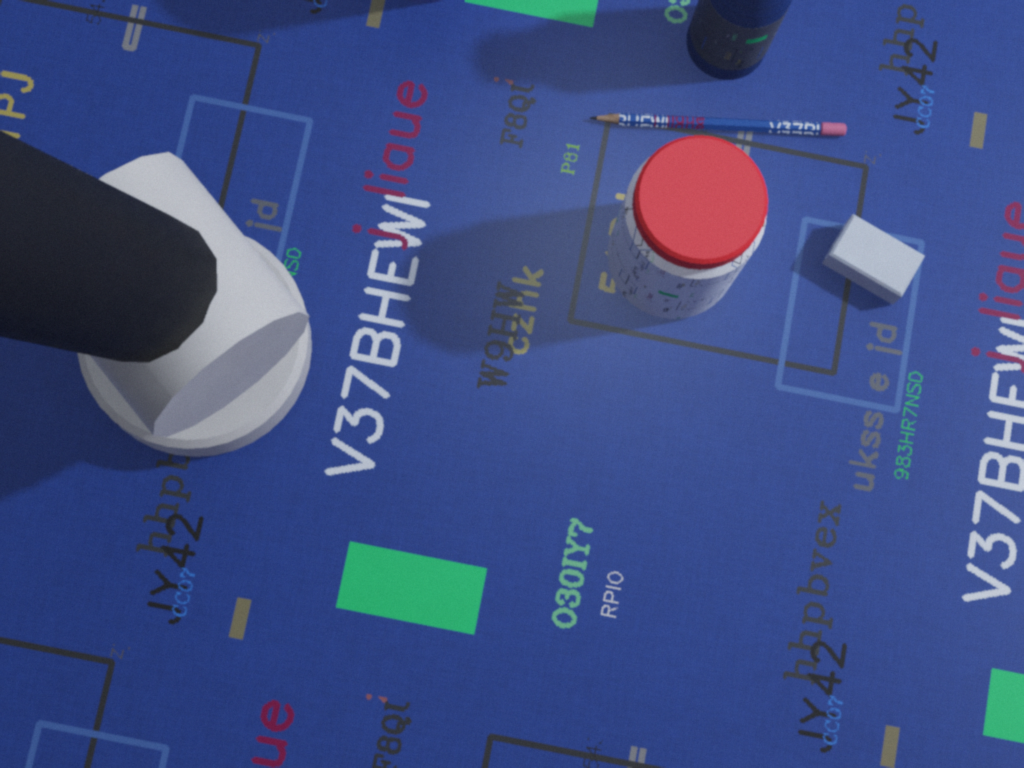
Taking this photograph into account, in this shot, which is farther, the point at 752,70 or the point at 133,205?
the point at 752,70

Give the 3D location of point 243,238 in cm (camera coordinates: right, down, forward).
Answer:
(-12.8, -6.9, 80.0)

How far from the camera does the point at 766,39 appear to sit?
2.985ft

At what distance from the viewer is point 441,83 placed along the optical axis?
37.39 inches

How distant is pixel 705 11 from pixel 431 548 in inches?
12.70

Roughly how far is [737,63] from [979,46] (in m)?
0.149

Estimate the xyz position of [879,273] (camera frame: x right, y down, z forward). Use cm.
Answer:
(20.1, -6.0, 91.8)

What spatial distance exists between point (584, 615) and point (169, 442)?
23.6 cm

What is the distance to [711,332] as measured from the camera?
3.047ft

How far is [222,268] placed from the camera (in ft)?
2.513

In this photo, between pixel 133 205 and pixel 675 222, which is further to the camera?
pixel 675 222

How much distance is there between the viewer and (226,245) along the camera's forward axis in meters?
0.777

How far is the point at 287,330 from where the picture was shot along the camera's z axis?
0.796 meters

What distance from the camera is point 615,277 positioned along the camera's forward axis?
0.918m

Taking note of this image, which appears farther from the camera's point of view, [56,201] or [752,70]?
[752,70]

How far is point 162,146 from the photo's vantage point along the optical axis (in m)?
0.935

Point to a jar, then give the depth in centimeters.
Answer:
[687,226], 82.4 centimeters

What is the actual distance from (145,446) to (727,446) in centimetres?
31.4
